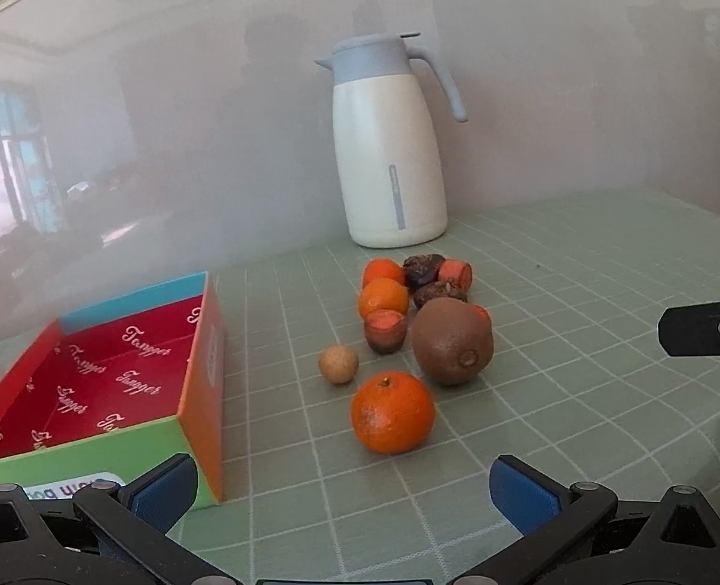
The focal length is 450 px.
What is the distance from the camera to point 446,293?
0.343 meters

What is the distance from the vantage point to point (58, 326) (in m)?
0.358

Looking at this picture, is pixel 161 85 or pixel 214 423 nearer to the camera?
pixel 214 423

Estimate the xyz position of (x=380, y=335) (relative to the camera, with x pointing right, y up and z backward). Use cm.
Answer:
(1.4, -2.9, -30.3)

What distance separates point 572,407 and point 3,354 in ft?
2.169

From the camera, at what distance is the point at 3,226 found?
1.718ft

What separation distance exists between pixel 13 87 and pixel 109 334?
46.4 cm

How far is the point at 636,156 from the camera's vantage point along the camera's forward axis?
0.705m

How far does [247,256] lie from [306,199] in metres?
0.117

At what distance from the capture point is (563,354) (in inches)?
10.80

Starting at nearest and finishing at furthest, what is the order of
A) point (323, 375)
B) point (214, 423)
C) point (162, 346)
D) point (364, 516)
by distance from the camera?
point (364, 516) → point (214, 423) → point (323, 375) → point (162, 346)

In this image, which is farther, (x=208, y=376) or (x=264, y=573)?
(x=208, y=376)

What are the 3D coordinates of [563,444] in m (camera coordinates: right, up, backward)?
(0.104, -0.074, -0.199)

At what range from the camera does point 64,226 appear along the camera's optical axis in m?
0.553

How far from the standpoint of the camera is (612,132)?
681mm

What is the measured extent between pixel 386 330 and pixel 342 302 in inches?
4.88

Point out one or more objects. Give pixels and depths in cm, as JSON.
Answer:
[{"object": "kiwi", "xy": [452, 339], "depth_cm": 24.7}, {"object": "counter", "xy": [615, 297], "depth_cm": 33.7}, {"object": "white thermos jug", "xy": [391, 153], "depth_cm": 50.3}, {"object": "red-lined box", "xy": [107, 380], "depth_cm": 34.2}]

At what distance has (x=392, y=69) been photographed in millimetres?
482
